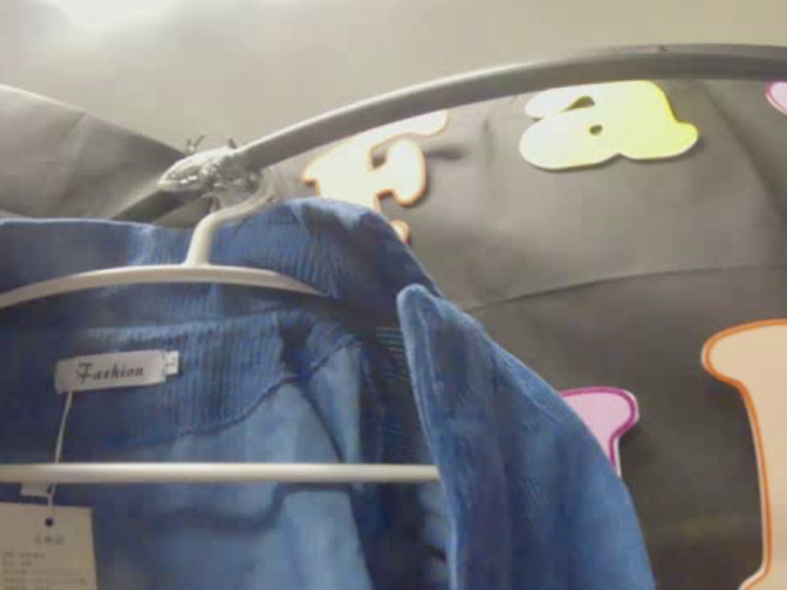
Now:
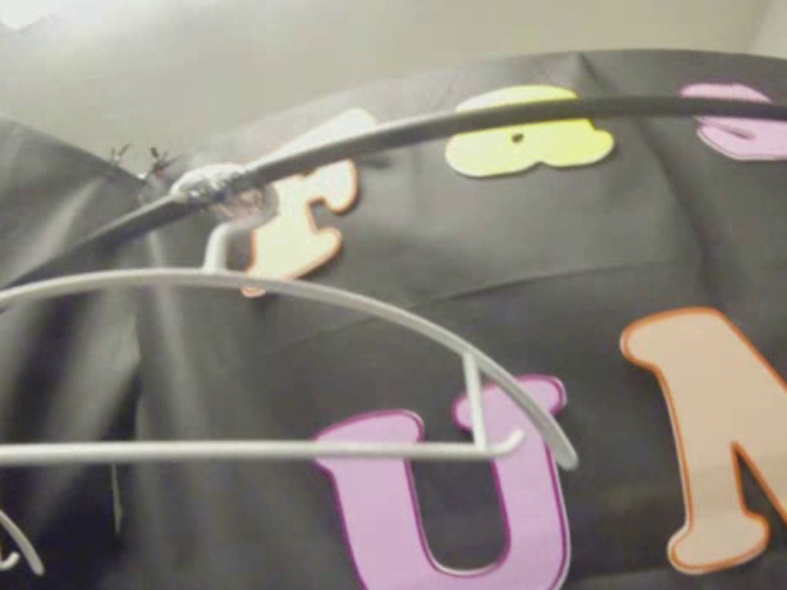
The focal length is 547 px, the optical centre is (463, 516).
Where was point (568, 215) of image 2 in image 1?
[650, 211]
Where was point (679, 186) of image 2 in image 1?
[772, 184]
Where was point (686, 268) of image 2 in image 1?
[780, 274]
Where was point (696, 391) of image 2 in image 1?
[785, 415]
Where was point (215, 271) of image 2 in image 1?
[195, 265]
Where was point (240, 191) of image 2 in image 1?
[233, 176]
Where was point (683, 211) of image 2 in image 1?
[776, 212]
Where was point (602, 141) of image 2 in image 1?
[686, 134]
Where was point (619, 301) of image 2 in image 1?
[707, 307]
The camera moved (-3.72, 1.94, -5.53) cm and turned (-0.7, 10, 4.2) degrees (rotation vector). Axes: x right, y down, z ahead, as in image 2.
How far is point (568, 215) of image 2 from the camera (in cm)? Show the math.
Same point in image 1: (650, 211)
Lens distortion: too large to triangulate
Depth: about 57.1 cm
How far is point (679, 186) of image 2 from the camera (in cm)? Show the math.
Same point in image 1: (772, 184)
Lens distortion: too large to triangulate
Depth: about 54.5 cm
